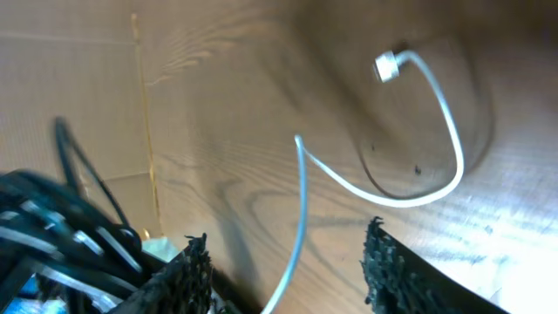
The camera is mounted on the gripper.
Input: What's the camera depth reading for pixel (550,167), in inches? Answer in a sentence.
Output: It's roughly 5.4 inches from the lens.
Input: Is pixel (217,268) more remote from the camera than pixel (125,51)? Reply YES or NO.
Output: NO.
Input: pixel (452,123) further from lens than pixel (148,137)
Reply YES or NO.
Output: NO.
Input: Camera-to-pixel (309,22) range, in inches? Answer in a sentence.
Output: That's 10.0 inches.
